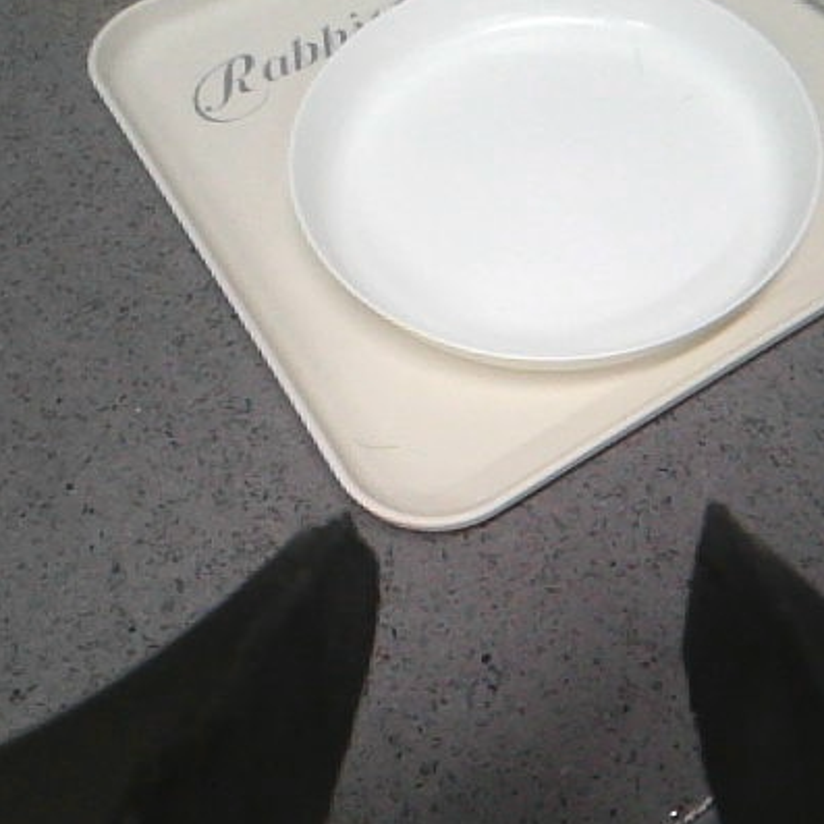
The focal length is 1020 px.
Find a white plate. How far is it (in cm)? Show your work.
Pixel: (557, 165)
Edges: (291, 167), (818, 167)
Size in pixels = 818 - 291 = 527 px
Physical size ≈ 18.1 cm
Distance from the camera = focal length * physical size / size in pixels = 1020 * 18.1 / 527 = 35.0 cm
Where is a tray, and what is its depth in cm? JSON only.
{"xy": [436, 438], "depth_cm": 31.3}
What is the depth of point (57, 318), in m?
0.34
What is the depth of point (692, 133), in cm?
37.4
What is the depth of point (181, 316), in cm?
34.2
